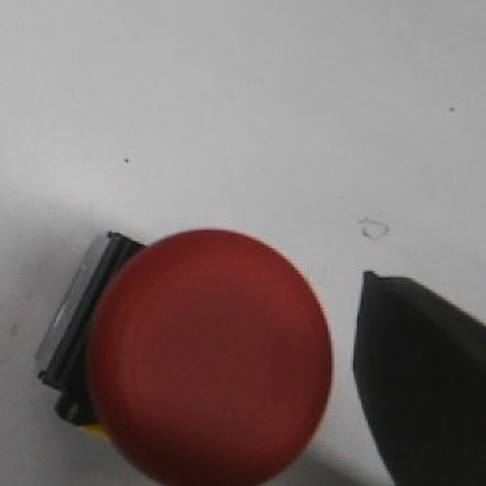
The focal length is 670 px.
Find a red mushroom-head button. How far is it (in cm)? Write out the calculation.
Pixel: (206, 357)
Endpoints: (88, 362), (331, 362)
Apparent span = 331 - 88 = 243 px
Real span ~ 3.9 cm
Distance from the camera = focal length * real span / apparent span = 670 * 3.9 / 243 = 10.8 cm
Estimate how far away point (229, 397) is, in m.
0.101
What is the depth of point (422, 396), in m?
0.096
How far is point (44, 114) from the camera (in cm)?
17.9
